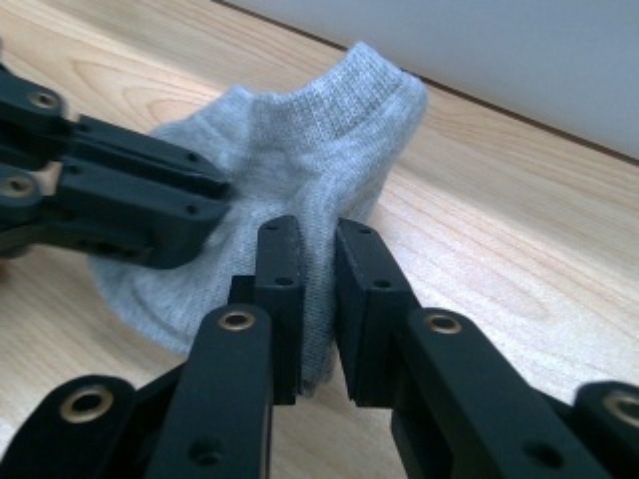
Question: Which has more distance from the camera: the spot at 104,348 or the sock @ 326,128?
Answer: spot at 104,348

Question: I want to know how far the spot at 268,242 is from the camera. Report lengths in centimetres. Number only.
Answer: 8.4

Question: Is it the spot at 300,56 or the spot at 56,210 that's closer to the camera?
Answer: spot at 56,210

Question: How far are the spot at 44,48 and the sock @ 326,128 from each other in centimetres? Number only.
Answer: 16.3

